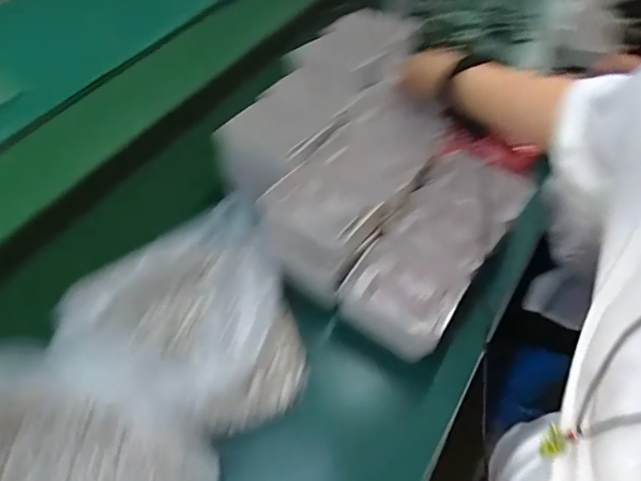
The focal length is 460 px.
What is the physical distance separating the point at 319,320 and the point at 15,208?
1.981 ft

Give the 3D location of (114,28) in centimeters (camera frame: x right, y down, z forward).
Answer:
(-53.9, -55.5, 120.9)

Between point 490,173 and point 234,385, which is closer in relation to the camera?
point 234,385

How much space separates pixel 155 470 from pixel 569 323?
707 millimetres

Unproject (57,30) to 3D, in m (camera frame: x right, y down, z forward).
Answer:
(-0.660, -0.528, 1.161)

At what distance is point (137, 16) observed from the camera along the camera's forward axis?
3.895 feet

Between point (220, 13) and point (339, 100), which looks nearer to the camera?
point (339, 100)

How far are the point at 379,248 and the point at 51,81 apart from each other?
1.229 meters

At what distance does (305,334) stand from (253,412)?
0.180m

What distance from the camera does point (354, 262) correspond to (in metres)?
0.570

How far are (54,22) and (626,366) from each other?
1.350m

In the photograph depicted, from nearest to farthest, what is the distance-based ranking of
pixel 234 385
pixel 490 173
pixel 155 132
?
pixel 234 385
pixel 490 173
pixel 155 132

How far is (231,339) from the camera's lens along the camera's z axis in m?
0.521

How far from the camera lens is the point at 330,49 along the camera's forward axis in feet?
2.503

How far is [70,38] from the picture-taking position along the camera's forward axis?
1190 millimetres

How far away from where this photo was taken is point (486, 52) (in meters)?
0.940

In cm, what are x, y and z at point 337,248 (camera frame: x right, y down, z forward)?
(2.1, 1.0, 55.9)

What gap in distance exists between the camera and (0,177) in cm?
79.6

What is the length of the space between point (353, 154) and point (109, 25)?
36.13 inches

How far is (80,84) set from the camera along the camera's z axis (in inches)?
52.36

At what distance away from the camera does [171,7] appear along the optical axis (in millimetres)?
1186

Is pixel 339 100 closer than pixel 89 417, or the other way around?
pixel 89 417

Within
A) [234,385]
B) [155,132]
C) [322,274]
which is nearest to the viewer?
[234,385]
